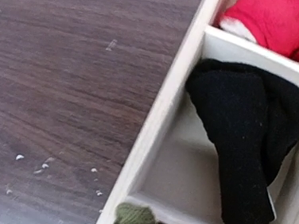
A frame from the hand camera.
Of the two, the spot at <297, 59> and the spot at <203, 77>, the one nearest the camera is the spot at <203, 77>.
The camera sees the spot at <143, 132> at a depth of 11.5 cm.
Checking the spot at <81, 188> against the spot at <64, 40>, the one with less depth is the spot at <81, 188>.
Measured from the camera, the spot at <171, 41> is 17.8 cm away.
